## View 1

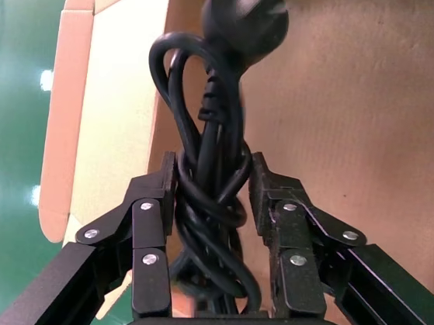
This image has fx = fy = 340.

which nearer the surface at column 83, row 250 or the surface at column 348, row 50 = the surface at column 83, row 250
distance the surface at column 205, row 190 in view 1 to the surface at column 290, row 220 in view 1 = 0.045 meters
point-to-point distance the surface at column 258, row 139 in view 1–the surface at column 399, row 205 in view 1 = 0.099 meters
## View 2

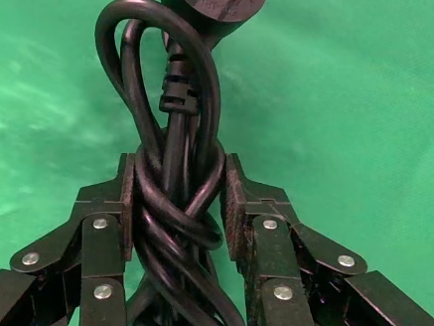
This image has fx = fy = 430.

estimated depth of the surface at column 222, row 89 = 0.228 meters
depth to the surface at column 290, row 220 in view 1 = 0.116 meters
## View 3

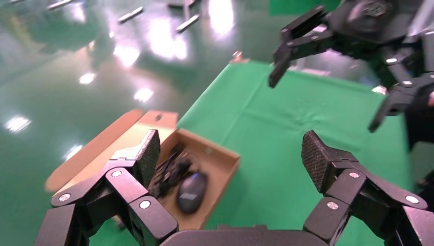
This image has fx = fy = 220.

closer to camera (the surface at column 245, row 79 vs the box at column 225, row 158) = the box at column 225, row 158
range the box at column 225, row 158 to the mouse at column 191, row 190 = 0.116 meters
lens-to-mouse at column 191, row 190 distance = 0.481 meters
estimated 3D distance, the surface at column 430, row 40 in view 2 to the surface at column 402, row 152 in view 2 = 0.061 meters
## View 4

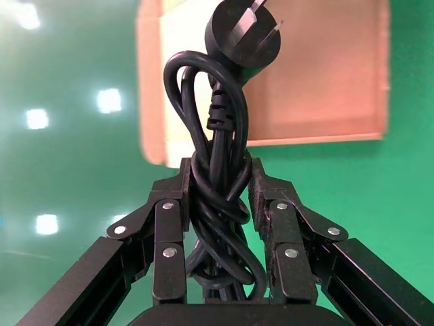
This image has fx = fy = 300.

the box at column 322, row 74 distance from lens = 0.399 meters
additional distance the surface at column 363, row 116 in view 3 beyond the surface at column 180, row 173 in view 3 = 0.137 meters
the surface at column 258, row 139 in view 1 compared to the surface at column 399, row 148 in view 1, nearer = the surface at column 399, row 148 in view 1
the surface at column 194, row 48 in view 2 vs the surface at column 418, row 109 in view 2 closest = the surface at column 194, row 48 in view 2
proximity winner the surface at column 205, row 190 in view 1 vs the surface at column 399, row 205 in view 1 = the surface at column 205, row 190 in view 1
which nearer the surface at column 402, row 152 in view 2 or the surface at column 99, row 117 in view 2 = the surface at column 99, row 117 in view 2
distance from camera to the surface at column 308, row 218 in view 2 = 0.247 meters
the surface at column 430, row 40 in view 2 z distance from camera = 0.247 meters
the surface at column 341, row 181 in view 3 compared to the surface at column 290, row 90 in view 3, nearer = the surface at column 341, row 181 in view 3
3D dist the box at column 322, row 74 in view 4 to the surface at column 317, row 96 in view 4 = 0.030 meters
